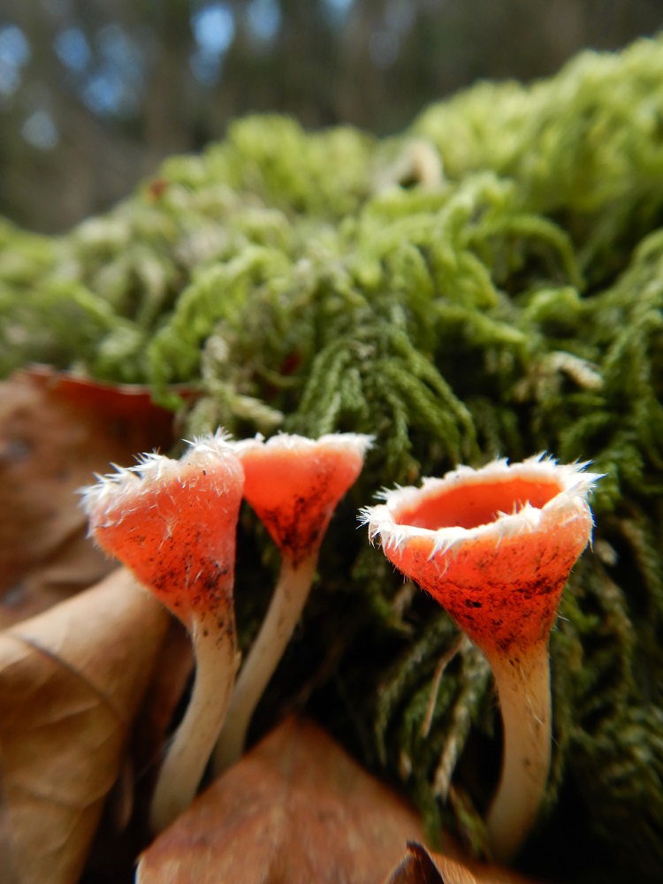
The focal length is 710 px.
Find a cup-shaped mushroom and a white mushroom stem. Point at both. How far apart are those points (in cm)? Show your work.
Cup-shaped mushroom: at (497, 594), depth: about 2.3 cm
White mushroom stem: at (265, 655), depth: about 3.2 cm
Difference in the image plane: about 1.0 cm
Depth difference = 3.2 - 2.3 = 0.9 cm
Straight-line distance = sqrt(difference in the image plane^2 + depth difference^2) = sqrt(1.0^2 + 0.9^2) = 1.3 cm
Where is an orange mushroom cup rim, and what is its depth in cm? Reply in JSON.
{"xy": [470, 483], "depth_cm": 2.7}
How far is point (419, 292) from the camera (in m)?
0.040
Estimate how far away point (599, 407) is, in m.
0.036
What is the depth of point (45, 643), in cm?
2.9
